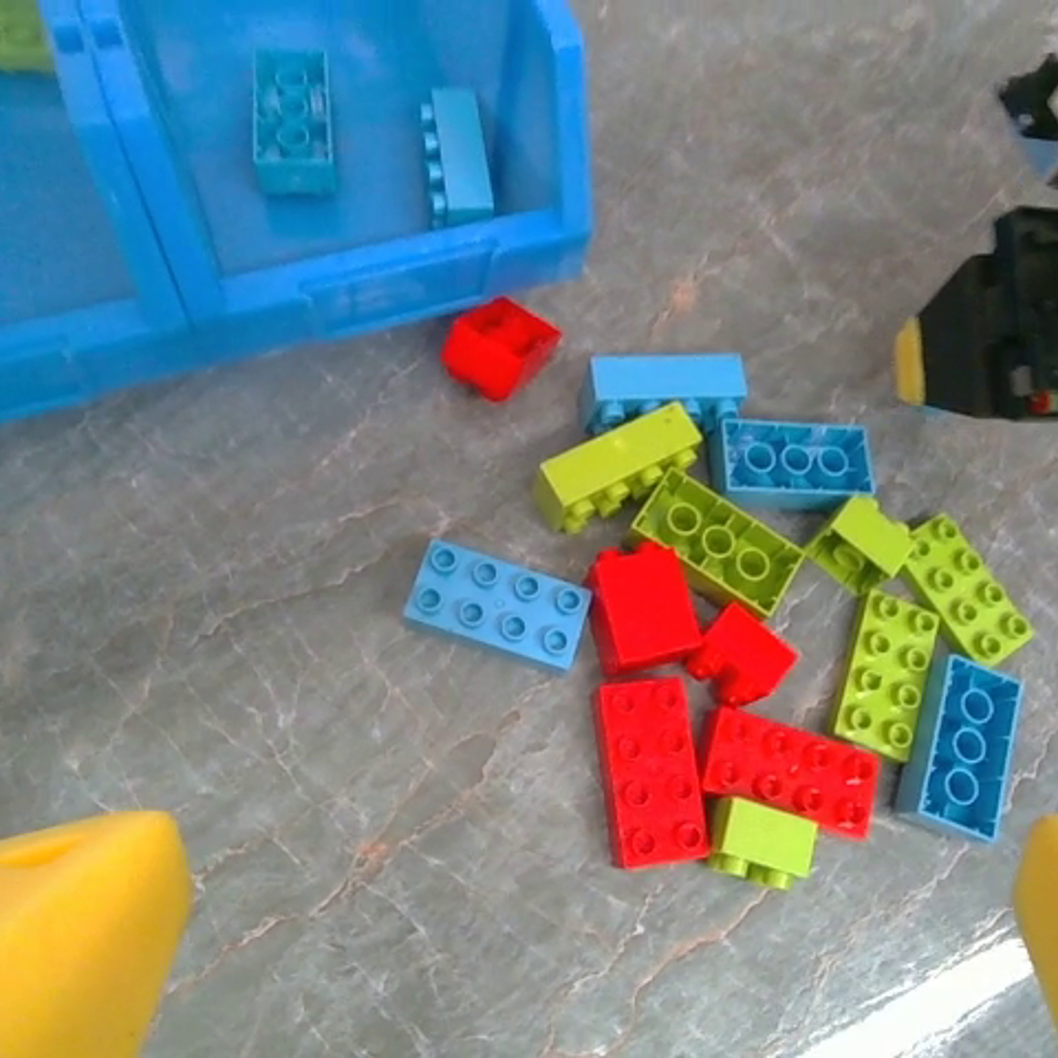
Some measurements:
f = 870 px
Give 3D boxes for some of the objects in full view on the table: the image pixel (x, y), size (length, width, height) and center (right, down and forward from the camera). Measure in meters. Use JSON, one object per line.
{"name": "red toy brick", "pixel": [743, 660], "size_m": [0.032, 0.027, 0.032], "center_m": [0.077, 0.051, 0.324]}
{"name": "red toy brick", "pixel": [499, 347], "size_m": [0.050, 0.036, 0.035], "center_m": [-0.010, -0.075, 0.359]}

